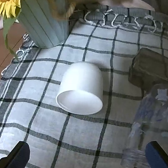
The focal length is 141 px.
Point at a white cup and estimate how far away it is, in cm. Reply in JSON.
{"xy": [81, 90], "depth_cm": 17.9}
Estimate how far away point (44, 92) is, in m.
0.257
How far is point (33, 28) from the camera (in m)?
0.257
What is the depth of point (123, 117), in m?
0.224
